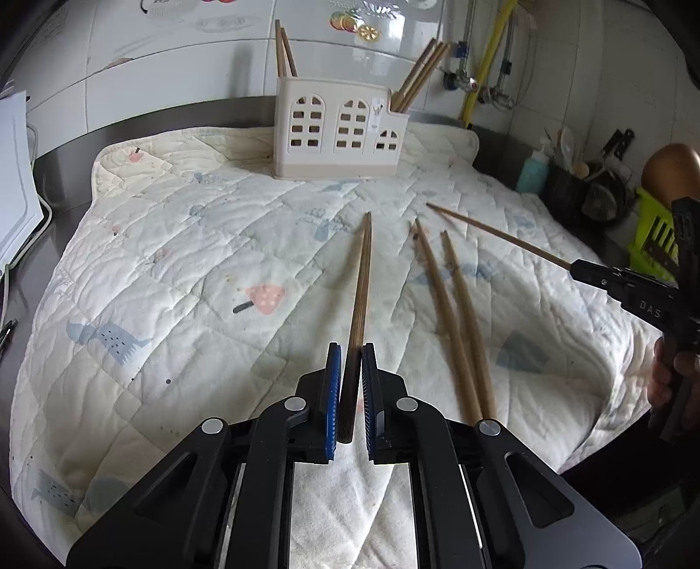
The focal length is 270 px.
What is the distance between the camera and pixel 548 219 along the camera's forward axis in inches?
15.83

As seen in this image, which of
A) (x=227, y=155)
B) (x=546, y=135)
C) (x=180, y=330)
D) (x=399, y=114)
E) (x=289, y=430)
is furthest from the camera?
(x=546, y=135)

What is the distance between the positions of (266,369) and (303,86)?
314mm

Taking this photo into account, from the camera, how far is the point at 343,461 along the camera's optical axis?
0.104m

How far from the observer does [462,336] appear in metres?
0.173

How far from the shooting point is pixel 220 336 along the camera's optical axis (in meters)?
0.144

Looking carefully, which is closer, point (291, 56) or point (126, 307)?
point (126, 307)

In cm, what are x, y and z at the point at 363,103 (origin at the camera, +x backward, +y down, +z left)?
(-30.1, -23.7, -1.4)

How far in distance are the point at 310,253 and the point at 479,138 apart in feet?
1.930

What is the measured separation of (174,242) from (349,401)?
8.19 inches

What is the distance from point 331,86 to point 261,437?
35.6 cm

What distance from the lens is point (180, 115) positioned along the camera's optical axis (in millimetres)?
295

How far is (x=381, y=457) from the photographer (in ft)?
0.212

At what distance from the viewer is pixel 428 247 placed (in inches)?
9.71

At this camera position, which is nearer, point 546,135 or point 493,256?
point 493,256

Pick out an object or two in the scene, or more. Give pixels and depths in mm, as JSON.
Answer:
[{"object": "white utensil holder", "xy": [339, 131], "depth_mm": 319}, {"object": "dark wooden chopstick", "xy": [360, 284], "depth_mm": 182}, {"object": "quilted mat", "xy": [174, 261], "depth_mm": 187}]

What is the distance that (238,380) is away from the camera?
12.7 cm

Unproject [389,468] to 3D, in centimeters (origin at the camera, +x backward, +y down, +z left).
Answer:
(-10.4, 8.6, -1.7)
